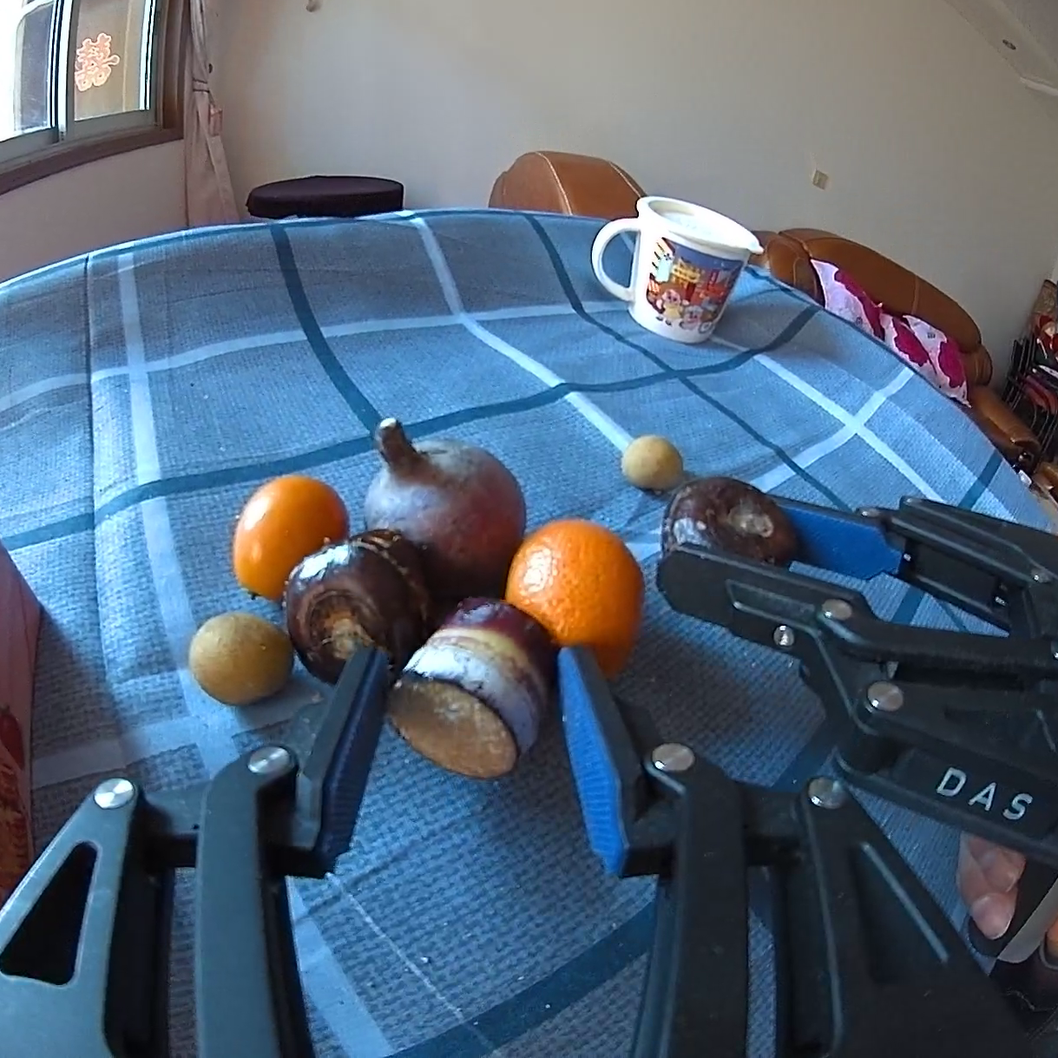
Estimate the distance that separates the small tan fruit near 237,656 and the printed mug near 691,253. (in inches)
14.4 in
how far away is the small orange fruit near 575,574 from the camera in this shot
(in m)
The depth is 0.131 m.
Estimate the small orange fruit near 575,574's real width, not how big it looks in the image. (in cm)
Something like 3.8 cm.
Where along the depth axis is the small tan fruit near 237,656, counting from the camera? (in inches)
The small tan fruit near 237,656 sits about 4.9 in away.
